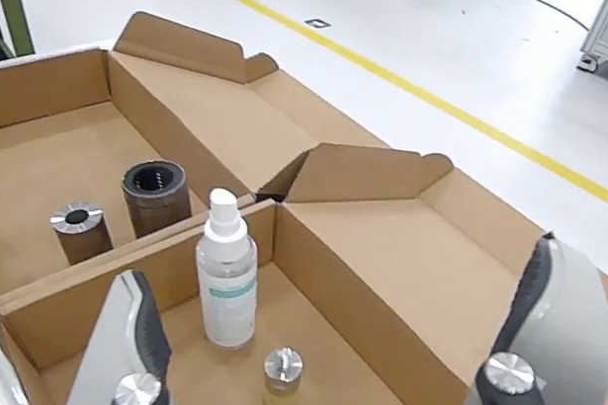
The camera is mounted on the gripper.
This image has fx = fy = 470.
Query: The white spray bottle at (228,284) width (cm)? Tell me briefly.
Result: The white spray bottle at (228,284) has a width of 3.9cm.
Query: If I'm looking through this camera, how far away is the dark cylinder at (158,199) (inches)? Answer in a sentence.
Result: From where the picture was taken, the dark cylinder at (158,199) is about 14.8in away.
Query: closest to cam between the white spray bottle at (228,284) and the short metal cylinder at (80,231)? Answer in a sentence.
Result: Between the white spray bottle at (228,284) and the short metal cylinder at (80,231), the lens is nearest to the white spray bottle.
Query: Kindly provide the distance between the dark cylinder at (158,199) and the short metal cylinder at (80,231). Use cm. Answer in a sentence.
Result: The short metal cylinder at (80,231) lies at a distance from the dark cylinder at (158,199) of about 6.5cm.
